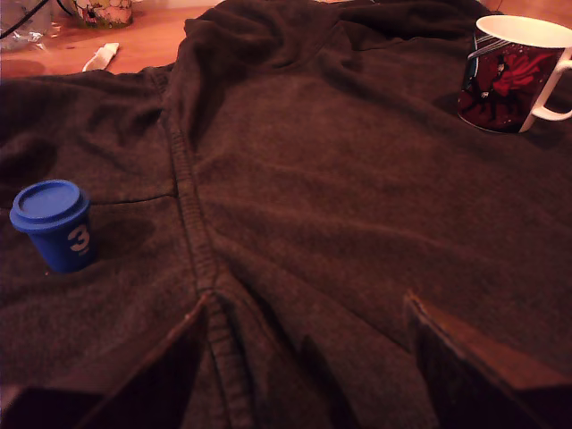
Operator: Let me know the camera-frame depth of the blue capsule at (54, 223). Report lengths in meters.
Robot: The camera is 0.196 meters from the blue capsule at (54, 223).
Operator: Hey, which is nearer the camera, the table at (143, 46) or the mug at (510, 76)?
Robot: That's the mug.
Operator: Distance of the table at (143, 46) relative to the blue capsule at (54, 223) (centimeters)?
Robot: Close to 35.6 centimeters.
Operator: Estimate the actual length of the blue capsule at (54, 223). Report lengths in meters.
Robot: That's around 0.048 meters.
